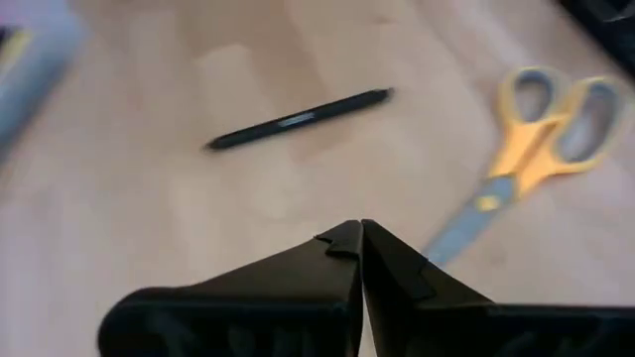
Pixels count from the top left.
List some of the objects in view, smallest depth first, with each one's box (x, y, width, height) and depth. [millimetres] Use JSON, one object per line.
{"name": "yellow-handled scissors", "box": [423, 67, 202, 199], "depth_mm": 210}
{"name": "black pen", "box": [206, 88, 187, 62], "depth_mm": 237}

